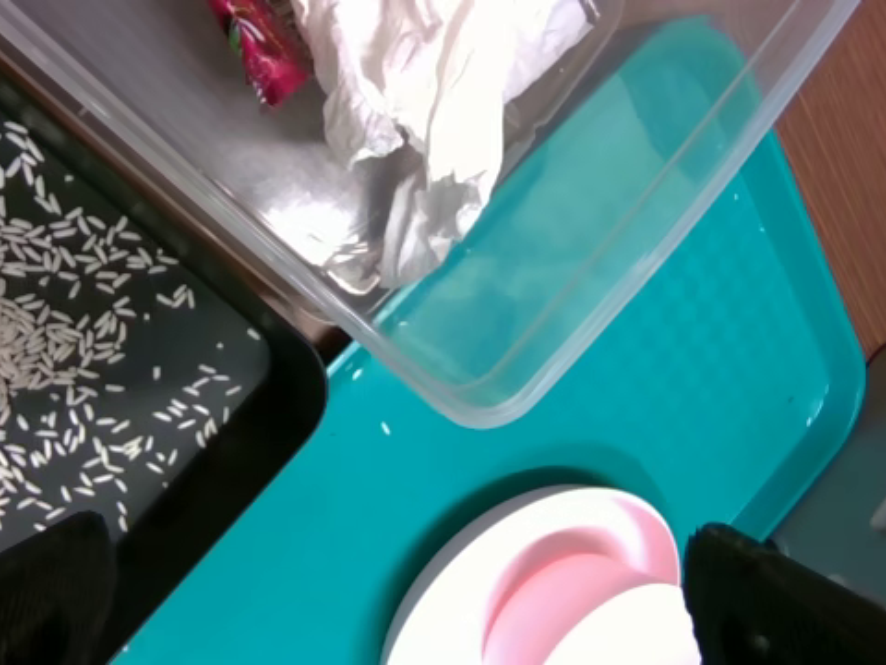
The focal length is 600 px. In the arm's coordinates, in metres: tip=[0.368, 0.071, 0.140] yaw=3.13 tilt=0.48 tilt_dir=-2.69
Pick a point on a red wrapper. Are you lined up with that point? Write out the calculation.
Red wrapper: pixel (263, 43)
Where the gripper would land: (232, 333)
Offset right in the picture: about 0.005 m
Offset up in the picture: about 0.092 m
Picture right, in the arm's axes = (cos(yaw), sin(yaw)) = (cos(3.13), sin(3.13)) = (-1.000, 0.012)
Picture up, in the arm's axes = (-sin(yaw), cos(yaw)) = (-0.012, -1.000)
Move = offset right * picture right + offset up * picture up = 0.005 * (-1.000, 0.012) + 0.092 * (-0.012, -1.000) = (-0.006, -0.092) m
Goal = tip + move = (0.368, 0.071) + (-0.006, -0.092) = (0.362, -0.021) m
Length of the move = sqrt((-0.006)^2 + (-0.092)^2) = 0.092 m
Lined up (within 0.02 m)? 0.092 >= 0.02, so no
